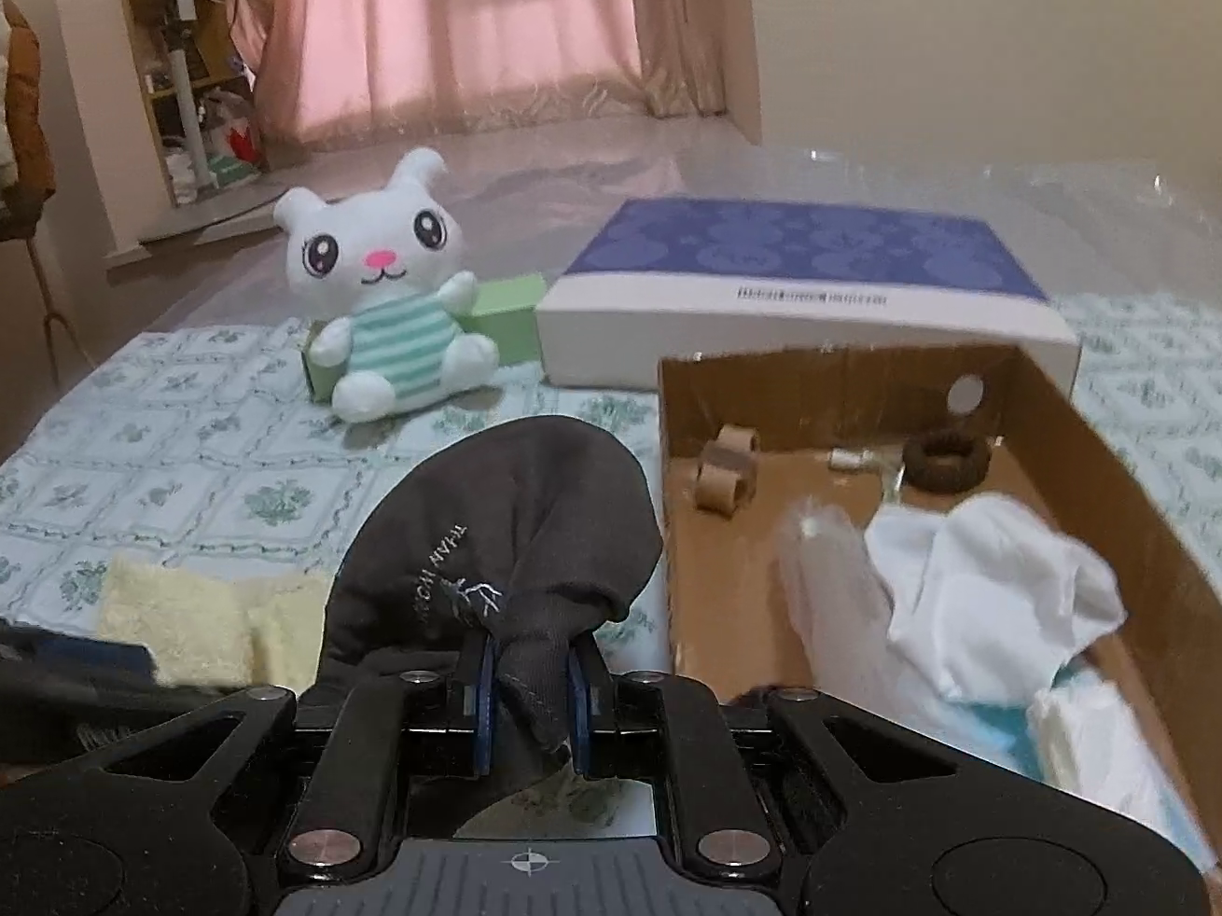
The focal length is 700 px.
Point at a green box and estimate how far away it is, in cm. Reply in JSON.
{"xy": [501, 315], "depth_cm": 49.3}
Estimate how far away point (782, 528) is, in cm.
28.9
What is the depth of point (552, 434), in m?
0.18
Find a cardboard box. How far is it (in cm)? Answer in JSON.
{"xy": [677, 278], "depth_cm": 44.7}
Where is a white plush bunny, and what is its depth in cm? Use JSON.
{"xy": [371, 261], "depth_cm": 42.4}
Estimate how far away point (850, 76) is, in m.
0.97
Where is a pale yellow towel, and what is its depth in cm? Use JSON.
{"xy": [205, 631], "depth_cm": 26.3}
